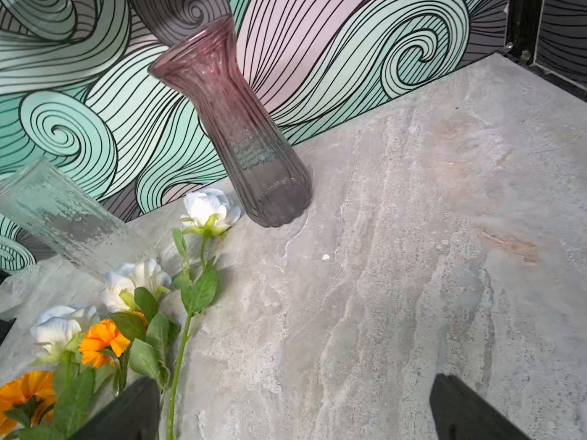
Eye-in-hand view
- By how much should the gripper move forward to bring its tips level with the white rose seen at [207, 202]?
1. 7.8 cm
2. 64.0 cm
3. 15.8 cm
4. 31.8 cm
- 4. 31.8 cm
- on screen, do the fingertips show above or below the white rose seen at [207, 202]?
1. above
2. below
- 2. below
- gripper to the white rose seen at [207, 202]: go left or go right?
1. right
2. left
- 2. left
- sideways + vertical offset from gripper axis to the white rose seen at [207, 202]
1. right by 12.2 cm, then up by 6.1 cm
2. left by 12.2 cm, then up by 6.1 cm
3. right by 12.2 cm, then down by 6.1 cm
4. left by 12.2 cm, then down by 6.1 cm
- 4. left by 12.2 cm, then down by 6.1 cm
